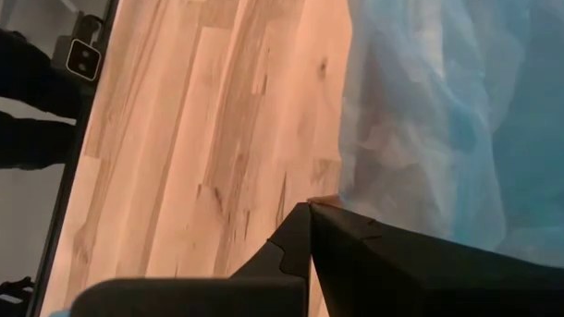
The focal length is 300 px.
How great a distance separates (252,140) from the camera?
37.3 cm

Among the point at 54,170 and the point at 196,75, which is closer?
the point at 196,75

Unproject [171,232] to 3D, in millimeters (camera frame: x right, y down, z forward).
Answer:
(-141, 94, 377)

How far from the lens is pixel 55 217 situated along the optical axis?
1.345 feet

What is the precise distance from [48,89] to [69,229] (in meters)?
0.639

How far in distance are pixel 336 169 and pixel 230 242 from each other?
155mm

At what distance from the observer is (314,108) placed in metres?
0.364

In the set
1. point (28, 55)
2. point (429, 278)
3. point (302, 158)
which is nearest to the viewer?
point (429, 278)

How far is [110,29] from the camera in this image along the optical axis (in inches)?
16.88

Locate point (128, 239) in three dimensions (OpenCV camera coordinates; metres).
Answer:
(-0.202, 0.107, 0.387)

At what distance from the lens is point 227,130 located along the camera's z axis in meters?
0.380

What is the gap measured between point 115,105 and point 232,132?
179 millimetres

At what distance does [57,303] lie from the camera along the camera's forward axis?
39.3 cm

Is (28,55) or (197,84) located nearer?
(197,84)

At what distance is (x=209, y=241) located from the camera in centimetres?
36.7

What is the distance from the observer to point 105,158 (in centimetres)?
40.7

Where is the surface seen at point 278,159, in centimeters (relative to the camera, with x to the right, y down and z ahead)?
(-0.4, 0.1, 36.5)

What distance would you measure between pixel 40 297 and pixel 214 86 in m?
0.374

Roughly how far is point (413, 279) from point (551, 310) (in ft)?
0.049

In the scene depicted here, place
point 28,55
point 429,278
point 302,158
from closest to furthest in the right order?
1. point 429,278
2. point 302,158
3. point 28,55

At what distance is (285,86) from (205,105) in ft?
0.350

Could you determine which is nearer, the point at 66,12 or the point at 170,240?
the point at 170,240

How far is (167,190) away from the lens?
1.264ft
